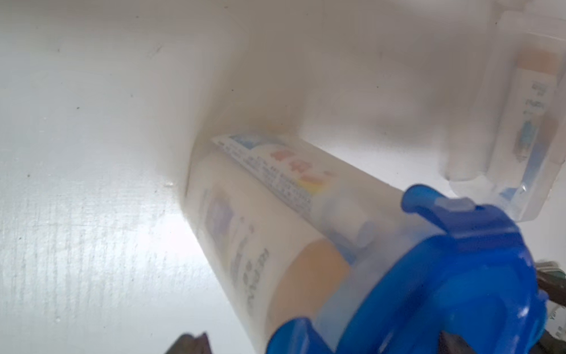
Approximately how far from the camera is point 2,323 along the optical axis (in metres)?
0.190

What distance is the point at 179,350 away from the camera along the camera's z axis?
0.299 feet

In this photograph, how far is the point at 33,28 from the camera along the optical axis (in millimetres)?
155

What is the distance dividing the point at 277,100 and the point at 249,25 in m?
0.042

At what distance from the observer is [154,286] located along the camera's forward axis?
221 millimetres

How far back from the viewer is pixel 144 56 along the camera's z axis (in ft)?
0.578

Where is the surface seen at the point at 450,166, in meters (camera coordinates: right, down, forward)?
(0.145, -0.009, 0.317)

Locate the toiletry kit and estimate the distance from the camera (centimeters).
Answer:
[249,223], 14.3 centimeters

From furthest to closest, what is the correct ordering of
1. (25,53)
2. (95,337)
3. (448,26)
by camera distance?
(448,26) → (95,337) → (25,53)

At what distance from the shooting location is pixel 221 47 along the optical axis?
0.191 m

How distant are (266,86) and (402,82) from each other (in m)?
0.107

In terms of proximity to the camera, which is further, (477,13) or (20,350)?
(477,13)

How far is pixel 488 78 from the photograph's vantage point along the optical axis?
30.3cm

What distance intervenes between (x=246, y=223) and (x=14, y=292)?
4.68 inches

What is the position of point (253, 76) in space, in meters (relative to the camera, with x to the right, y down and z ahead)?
(-0.015, -0.051, 0.204)

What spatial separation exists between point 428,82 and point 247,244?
0.652ft

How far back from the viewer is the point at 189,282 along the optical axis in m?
0.230

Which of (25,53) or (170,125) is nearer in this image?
(25,53)
